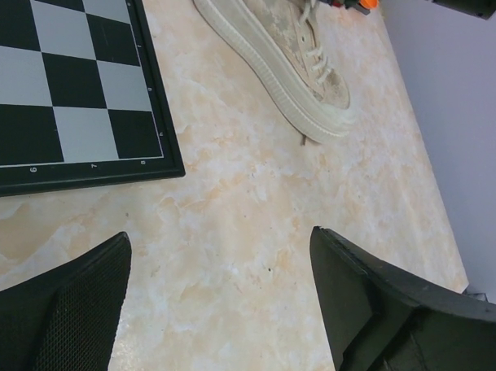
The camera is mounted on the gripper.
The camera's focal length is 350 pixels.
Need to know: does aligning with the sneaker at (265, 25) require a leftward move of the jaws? No
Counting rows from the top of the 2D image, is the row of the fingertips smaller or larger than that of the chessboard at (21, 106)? Larger
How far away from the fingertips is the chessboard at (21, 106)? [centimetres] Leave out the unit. 14
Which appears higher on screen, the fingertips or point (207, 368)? The fingertips
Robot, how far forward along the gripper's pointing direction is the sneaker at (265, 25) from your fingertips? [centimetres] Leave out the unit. 28
